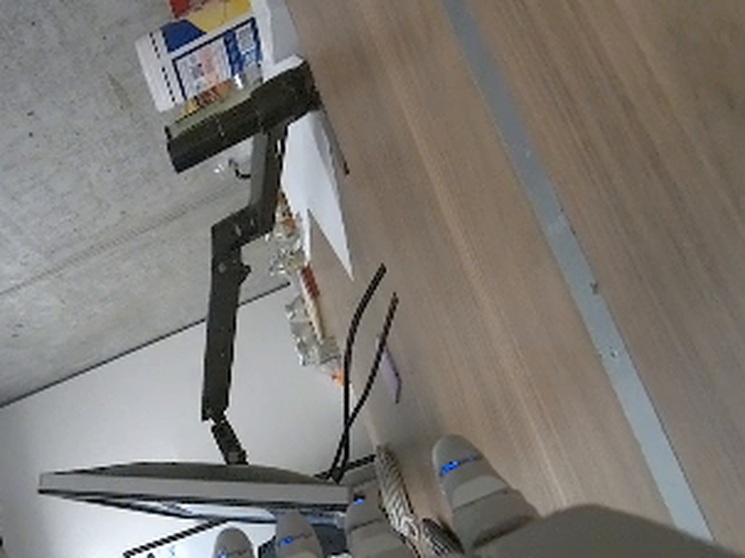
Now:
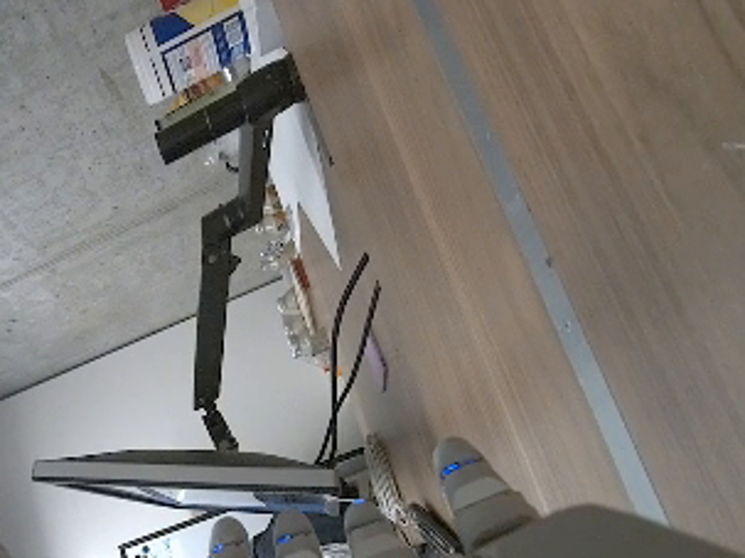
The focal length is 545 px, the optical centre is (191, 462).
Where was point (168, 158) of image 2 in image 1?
[179, 167]
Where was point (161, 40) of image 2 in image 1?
[171, 47]
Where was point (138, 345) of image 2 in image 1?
[145, 350]
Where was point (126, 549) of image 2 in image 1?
[131, 556]
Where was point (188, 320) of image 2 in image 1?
[196, 326]
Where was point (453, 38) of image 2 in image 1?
[490, 48]
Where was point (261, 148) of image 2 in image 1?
[274, 157]
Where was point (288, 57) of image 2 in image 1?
[304, 65]
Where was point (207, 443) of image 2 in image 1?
[216, 455]
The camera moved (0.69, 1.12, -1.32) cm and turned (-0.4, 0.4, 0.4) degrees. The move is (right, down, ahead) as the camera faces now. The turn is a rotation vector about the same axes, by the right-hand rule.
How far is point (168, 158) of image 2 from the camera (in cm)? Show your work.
Match in image 1: (179, 167)
Lens distortion: small, but non-square pixels can throw off triangulation
Estimated depth ≈ 65.2 cm
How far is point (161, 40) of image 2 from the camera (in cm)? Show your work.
Match in image 1: (171, 47)
Lens distortion: small, but non-square pixels can throw off triangulation
Estimated depth ≈ 89.3 cm
